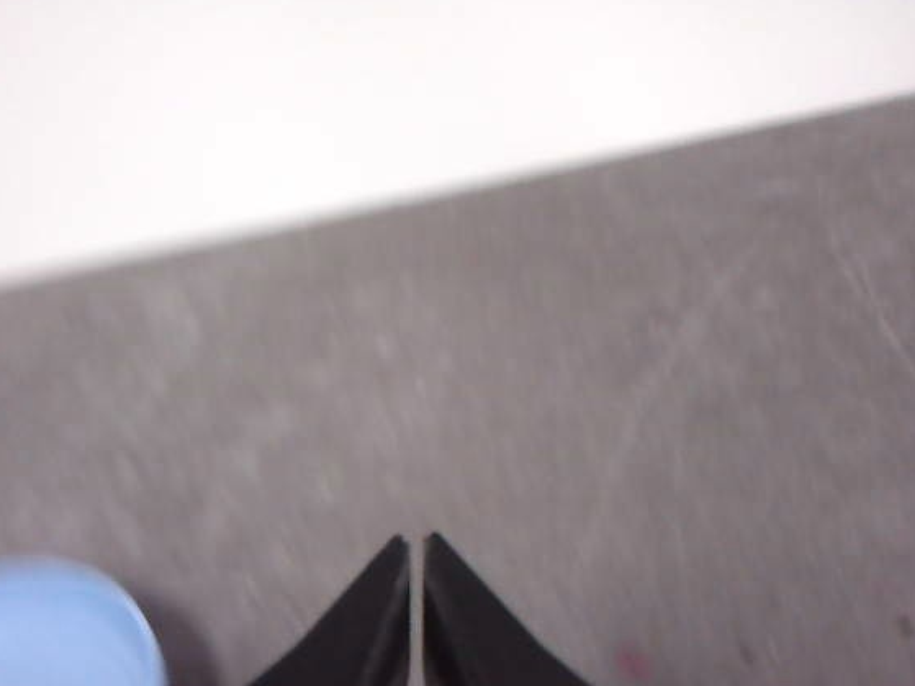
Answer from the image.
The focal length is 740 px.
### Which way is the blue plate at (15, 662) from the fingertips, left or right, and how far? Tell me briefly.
Estimate: 16 centimetres to the left.

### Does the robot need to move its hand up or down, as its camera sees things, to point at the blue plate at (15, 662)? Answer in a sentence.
That's a move down.

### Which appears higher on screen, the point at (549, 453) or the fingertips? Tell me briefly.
The point at (549, 453) is higher in the picture.

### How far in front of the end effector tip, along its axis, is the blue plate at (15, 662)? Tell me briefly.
Something like 14 centimetres.

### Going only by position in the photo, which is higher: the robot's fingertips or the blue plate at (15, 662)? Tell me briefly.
The robot's fingertips are higher in the photo.

